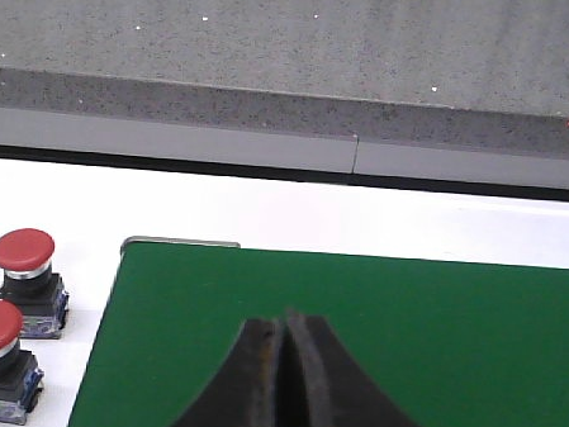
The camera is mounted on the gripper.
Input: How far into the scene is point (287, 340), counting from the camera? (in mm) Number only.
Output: 117
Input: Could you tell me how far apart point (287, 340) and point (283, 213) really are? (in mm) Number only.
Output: 454
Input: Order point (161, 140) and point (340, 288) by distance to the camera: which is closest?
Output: point (340, 288)
